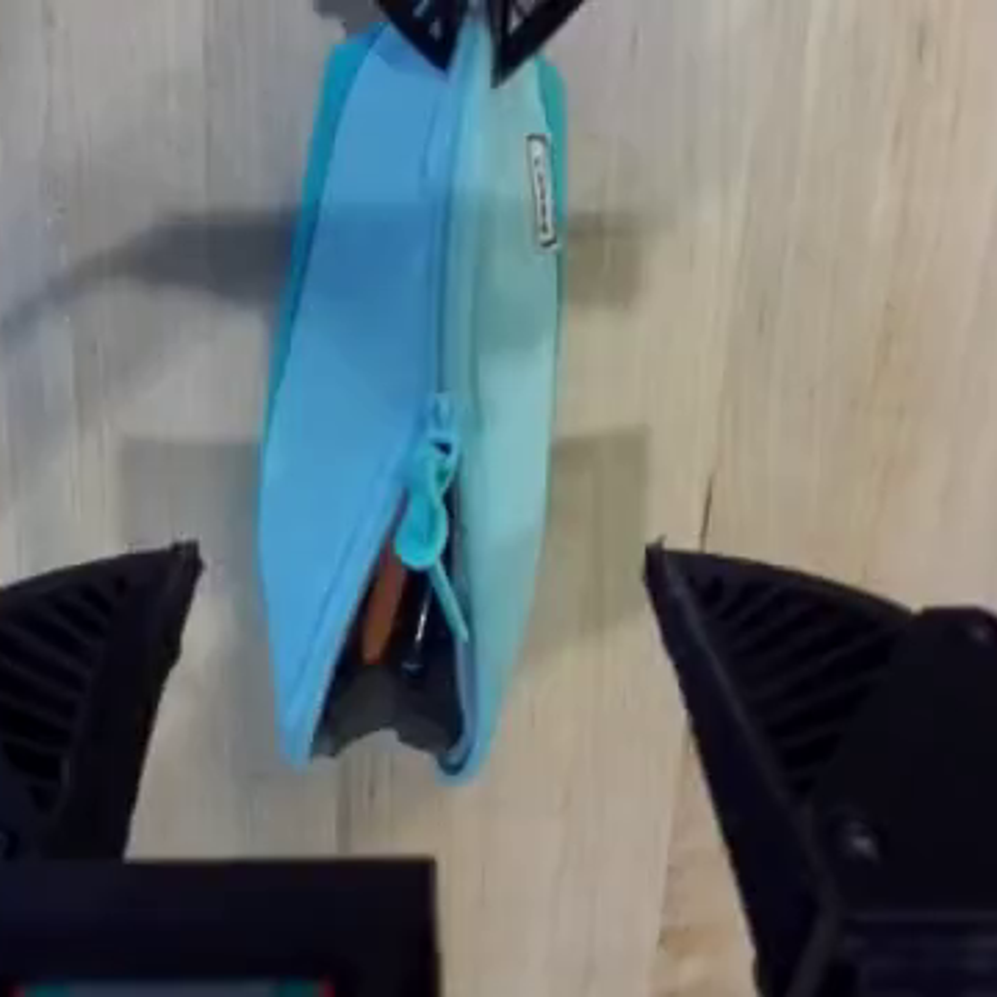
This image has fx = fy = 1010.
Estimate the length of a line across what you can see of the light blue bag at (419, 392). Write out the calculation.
True size ≈ 8.8 cm
Endpoints: (273, 381), (552, 403)
Apparent size = √((552 - 273)² + (403 - 381)²) = 280 px
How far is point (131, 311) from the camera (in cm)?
34.0
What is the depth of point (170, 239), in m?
0.335
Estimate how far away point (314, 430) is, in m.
0.305
